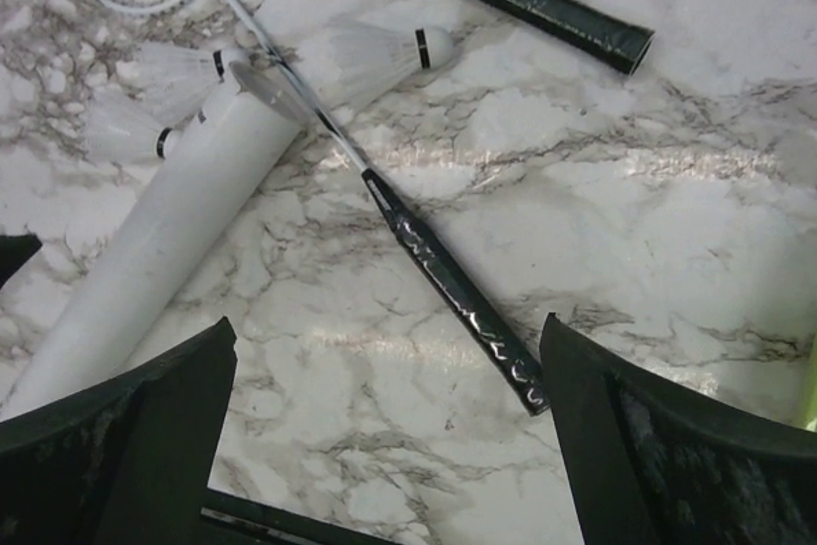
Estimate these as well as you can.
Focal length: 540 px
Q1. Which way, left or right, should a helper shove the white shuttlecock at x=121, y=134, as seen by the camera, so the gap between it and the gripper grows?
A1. Left

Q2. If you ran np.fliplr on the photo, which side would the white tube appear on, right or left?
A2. Right

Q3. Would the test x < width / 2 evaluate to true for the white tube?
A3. Yes

